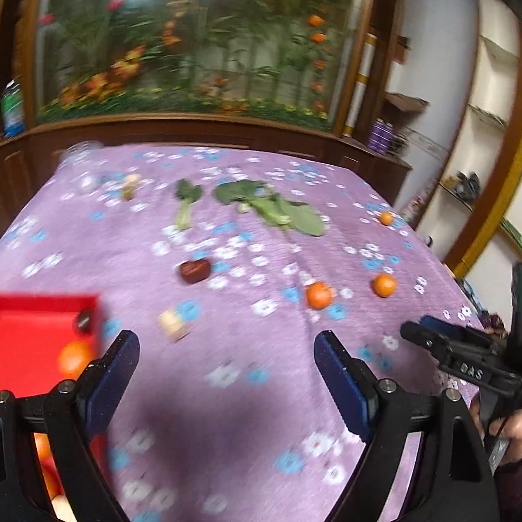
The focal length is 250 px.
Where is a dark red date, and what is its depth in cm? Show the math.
Position in the image: (194, 271)
Edges: (178, 274), (211, 269)
Size in pixels = √((211 − 178)² + (274 − 269)²) = 33 px
True size ≈ 4.0 cm
Distance from the camera = focal length × true size / size in pixels = 250 × 4.0 / 33 = 30.3 cm
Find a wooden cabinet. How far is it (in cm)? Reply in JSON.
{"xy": [187, 131], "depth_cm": 115.2}
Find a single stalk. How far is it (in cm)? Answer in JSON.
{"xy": [185, 205], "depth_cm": 41.1}
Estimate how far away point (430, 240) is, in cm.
117.0
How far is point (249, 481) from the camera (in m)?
0.146
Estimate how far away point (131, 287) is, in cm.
27.9
